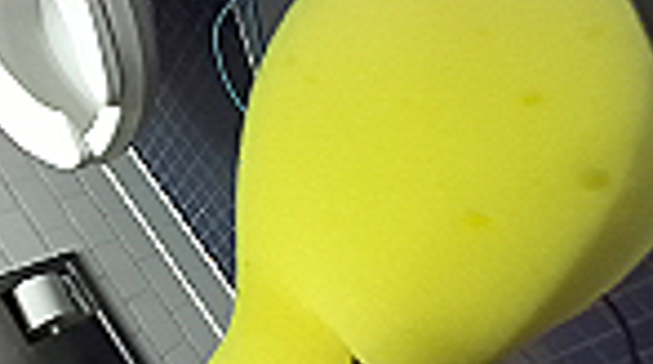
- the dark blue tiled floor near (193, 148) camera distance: 105.1 centimetres
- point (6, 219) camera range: 89.9 centimetres
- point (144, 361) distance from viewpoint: 85.5 centimetres
